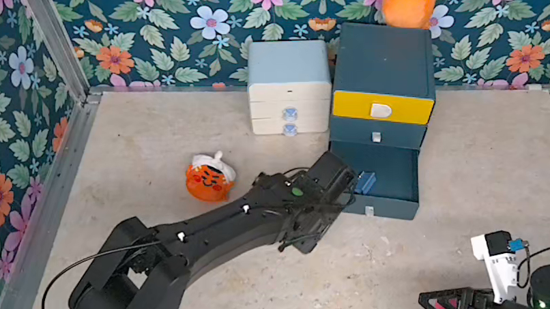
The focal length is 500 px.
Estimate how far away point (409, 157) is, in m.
1.078
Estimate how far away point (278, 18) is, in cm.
112.0
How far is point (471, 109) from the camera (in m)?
1.209
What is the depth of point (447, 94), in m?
1.237
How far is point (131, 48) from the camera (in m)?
1.177
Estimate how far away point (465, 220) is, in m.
1.003
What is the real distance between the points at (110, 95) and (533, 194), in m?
0.989
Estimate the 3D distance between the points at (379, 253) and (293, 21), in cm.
53.8
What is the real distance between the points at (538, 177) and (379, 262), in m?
0.413
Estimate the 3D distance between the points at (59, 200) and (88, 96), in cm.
29.7
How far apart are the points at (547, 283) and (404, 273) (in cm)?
39.1
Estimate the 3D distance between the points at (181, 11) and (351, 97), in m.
0.440
